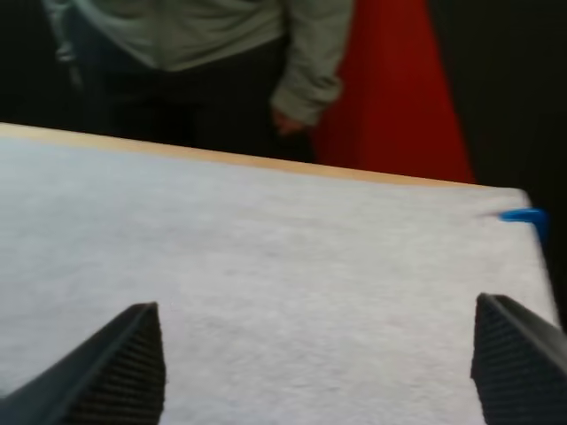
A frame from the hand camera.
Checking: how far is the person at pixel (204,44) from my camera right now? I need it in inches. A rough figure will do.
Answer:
31 in
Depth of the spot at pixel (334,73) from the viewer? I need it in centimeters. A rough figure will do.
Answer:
83 cm
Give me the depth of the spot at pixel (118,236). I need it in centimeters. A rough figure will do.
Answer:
63 cm
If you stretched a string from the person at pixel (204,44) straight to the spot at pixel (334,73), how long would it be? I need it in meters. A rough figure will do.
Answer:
0.20 m
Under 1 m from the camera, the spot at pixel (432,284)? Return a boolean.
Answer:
true
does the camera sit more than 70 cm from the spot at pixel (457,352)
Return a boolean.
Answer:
false
